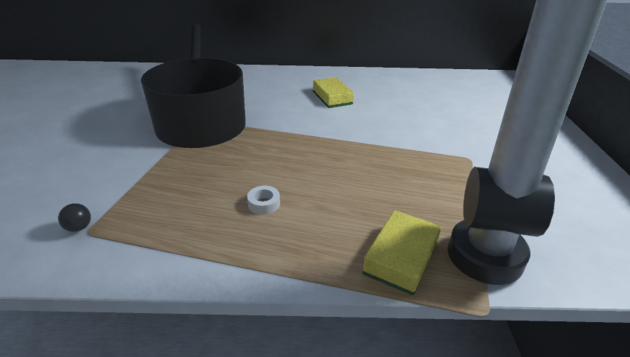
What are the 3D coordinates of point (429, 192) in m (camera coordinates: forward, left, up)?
(0.718, -0.201, -0.024)

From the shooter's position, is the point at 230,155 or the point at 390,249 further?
the point at 230,155

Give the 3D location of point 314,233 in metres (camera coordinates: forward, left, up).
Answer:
(0.629, 0.001, -0.084)

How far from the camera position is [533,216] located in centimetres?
49.3

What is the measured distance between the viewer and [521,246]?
56.4 cm

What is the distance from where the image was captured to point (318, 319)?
49.05 inches

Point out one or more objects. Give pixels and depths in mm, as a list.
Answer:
- sponge (333, 92): 981 mm
- ball (74, 217): 598 mm
- pot (197, 110): 775 mm

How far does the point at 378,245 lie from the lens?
0.56m

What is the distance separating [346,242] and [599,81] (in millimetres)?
677

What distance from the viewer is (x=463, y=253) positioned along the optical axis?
1.820 feet

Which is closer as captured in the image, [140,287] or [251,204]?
[140,287]

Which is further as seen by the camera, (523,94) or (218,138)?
(218,138)

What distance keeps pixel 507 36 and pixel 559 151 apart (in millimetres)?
466

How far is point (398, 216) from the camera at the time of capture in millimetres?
611

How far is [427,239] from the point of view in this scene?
57.2 cm

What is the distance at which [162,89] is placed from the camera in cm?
89.8

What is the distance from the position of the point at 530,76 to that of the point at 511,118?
0.168 feet

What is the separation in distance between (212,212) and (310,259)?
7.45 inches
